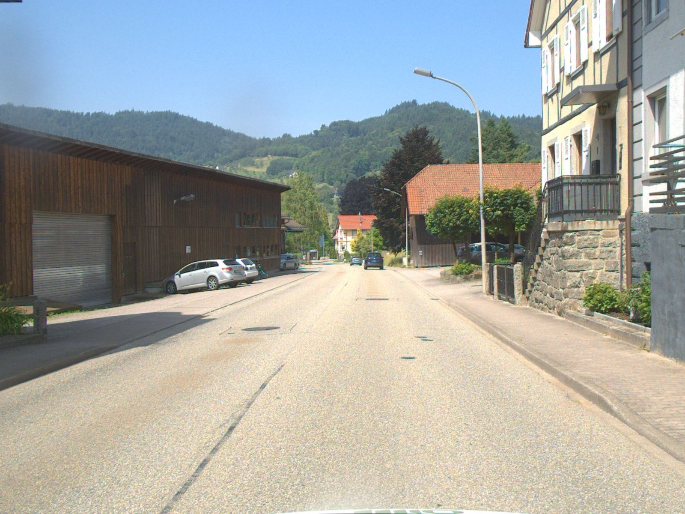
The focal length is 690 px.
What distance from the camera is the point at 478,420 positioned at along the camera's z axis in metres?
6.51

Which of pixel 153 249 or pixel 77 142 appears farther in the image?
pixel 153 249

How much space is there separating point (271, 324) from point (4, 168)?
17543 mm

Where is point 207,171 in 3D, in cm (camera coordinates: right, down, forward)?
(-847, -510, 4397)

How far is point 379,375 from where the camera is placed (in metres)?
8.84

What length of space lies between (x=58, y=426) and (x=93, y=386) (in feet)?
7.22

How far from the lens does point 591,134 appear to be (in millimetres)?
16456

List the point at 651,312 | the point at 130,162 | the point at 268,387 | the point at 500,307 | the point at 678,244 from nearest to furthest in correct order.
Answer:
the point at 268,387
the point at 678,244
the point at 651,312
the point at 500,307
the point at 130,162

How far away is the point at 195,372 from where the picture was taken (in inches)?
367

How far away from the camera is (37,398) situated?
328 inches

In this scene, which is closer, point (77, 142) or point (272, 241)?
point (77, 142)

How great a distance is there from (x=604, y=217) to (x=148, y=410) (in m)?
10.8

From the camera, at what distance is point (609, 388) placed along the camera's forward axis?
24.0 ft

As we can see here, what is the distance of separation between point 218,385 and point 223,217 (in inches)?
1614

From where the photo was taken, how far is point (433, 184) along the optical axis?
204ft

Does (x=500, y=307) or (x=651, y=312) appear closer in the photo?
(x=651, y=312)

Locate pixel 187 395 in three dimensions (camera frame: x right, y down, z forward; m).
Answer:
(-1.73, 1.48, 7.82)

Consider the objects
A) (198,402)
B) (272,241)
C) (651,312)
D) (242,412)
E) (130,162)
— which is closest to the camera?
(242,412)

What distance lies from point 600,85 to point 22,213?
2346 cm

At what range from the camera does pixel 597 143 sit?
16081 millimetres

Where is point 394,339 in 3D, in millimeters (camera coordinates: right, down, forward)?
(940, 1418, 12523)

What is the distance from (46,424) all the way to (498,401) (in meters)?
4.53

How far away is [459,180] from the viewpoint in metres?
62.5
